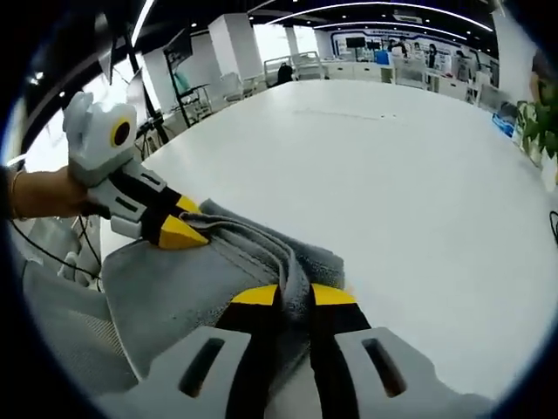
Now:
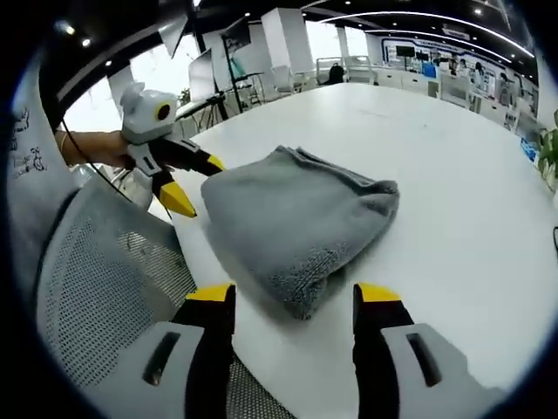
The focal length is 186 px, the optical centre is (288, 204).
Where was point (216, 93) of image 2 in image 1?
[149, 118]
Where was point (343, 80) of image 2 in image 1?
[293, 79]
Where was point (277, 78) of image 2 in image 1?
[226, 87]
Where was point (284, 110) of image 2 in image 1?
[217, 125]
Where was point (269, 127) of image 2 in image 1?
[197, 151]
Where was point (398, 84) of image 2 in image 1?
[349, 75]
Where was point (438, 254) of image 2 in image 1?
[408, 332]
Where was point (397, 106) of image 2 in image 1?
[346, 99]
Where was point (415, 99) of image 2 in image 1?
[367, 88]
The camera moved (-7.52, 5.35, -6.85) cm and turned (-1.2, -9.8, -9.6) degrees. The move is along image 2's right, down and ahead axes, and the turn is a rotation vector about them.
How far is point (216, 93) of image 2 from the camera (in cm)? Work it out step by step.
Match in image 1: (149, 118)
Lens distortion: too large to triangulate
Estimated depth: about 67.1 cm
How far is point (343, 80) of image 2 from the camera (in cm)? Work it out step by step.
Match in image 1: (293, 79)
Lens distortion: too large to triangulate
Estimated depth: about 216.0 cm
